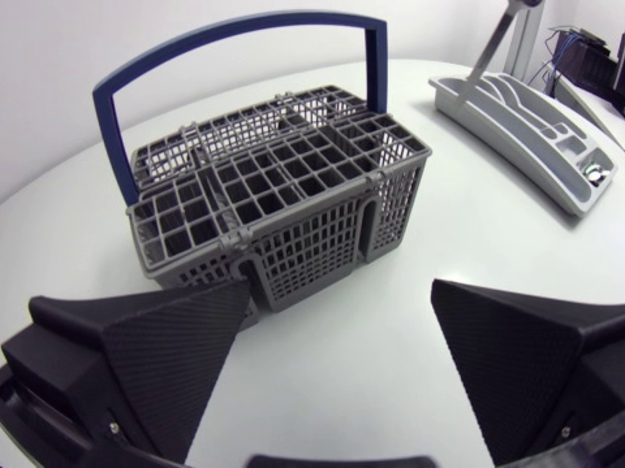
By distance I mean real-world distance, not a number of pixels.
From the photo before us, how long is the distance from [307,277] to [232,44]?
529 millimetres

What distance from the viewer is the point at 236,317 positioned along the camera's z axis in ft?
0.320

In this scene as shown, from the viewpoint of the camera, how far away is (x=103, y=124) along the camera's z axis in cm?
13.1

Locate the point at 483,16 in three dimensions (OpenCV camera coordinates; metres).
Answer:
(0.599, -0.779, 0.707)

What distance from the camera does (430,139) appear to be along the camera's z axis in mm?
422

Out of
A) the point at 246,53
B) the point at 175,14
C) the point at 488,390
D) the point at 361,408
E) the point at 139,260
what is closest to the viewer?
the point at 488,390

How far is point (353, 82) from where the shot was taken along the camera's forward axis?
566mm

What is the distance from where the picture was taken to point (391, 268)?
28.2 centimetres

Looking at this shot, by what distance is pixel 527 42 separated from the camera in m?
0.550

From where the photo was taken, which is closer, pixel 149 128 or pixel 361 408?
pixel 361 408

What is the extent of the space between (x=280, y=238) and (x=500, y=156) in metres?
0.403

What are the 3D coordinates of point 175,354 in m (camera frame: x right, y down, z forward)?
(-0.034, 0.029, 0.062)

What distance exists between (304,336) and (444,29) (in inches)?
38.18

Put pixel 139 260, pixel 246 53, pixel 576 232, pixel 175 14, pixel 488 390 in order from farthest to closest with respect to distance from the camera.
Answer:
pixel 246 53, pixel 175 14, pixel 576 232, pixel 139 260, pixel 488 390

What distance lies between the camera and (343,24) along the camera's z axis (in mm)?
164

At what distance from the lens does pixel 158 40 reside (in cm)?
42.1

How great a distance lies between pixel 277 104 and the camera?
10.53 inches

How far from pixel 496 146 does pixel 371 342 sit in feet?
1.210

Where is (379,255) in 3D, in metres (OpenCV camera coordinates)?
(0.066, 0.022, 0.288)

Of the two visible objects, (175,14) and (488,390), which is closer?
(488,390)

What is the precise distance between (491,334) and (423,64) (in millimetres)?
817

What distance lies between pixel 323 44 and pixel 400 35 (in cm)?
25.7

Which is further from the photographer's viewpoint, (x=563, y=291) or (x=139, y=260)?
(x=563, y=291)
